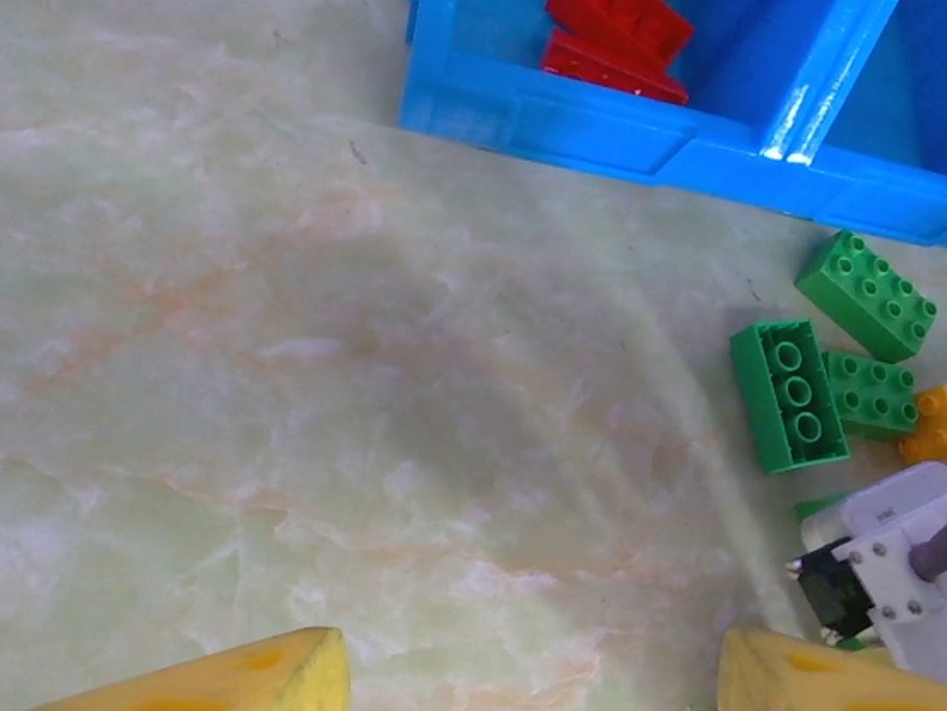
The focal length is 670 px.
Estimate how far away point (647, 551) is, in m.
0.272
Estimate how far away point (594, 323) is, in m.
0.292
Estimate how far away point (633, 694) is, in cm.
25.6
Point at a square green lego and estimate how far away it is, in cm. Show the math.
Position in the image: (850, 281)
Edges: (817, 252), (920, 345)
Size in the image = √((920 - 817)² + (345 - 252)²) = 139 px
Actual size ≈ 6.5 cm
Depth = focal length × actual size / size in the image = 670 × 6.5 / 139 = 31.3 cm
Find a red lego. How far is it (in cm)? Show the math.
Position in the image: (571, 58)
Edges: (548, 49), (685, 102)
Size in the image = √((685 - 548)² + (102 - 49)²) = 147 px
Actual size ≈ 6.4 cm
Depth = focal length × actual size / size in the image = 670 × 6.4 / 147 = 29.2 cm
